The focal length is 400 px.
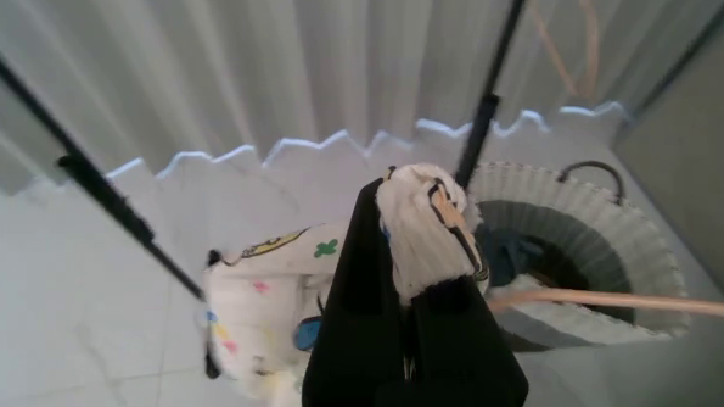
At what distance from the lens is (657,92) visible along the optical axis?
4.948ft

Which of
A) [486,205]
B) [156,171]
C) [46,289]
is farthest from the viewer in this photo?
[156,171]

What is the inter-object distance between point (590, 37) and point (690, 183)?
586 millimetres

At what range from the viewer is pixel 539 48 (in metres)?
1.331

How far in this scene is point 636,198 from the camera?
1.452m

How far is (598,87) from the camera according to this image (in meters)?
1.564

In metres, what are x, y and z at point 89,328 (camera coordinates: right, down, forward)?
(-0.835, 0.383, 1.181)

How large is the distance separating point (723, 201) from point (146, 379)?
5.934ft

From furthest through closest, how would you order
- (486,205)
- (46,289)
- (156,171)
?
1. (156,171)
2. (46,289)
3. (486,205)

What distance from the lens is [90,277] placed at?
4.163ft

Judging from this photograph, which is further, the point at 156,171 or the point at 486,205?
the point at 156,171

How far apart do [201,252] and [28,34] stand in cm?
78.2

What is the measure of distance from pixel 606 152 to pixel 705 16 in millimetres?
529

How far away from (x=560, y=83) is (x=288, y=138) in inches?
41.66

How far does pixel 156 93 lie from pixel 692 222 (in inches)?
72.11

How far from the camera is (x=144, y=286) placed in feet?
4.118

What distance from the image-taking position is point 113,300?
1.229 metres

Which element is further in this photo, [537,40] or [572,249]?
[537,40]

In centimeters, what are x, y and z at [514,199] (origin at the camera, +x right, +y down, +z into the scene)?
(41.2, -1.1, 106.5)

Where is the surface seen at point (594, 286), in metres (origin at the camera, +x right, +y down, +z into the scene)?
(0.627, 0.225, 1.061)

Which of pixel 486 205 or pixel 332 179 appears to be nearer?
pixel 486 205

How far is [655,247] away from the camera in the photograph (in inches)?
33.73

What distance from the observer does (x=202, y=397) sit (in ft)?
3.551
